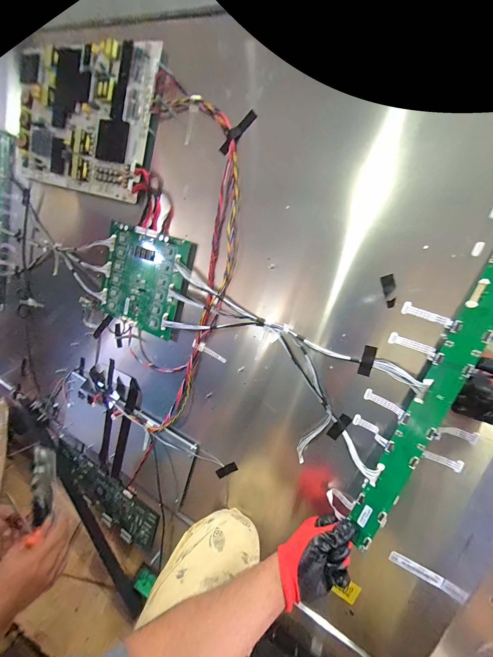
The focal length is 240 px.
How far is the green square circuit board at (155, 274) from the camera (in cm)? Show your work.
Edges: (158, 234), (135, 327)
Physical size ≈ 22.0 cm
Size in the image = √((158 − 135)² + (327 − 234)²) = 96 px
Depth = focal length × physical size / size in the image = 240 × 22.0 / 96 = 55.0 cm
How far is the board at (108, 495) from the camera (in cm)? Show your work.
Edges: (58, 451), (155, 539)
Physical size ≈ 36.1 cm
Size in the image = √((155 − 58)² + (539 − 451)²) = 131 px
Depth = focal length × physical size / size in the image = 240 × 36.1 / 131 = 66.1 cm
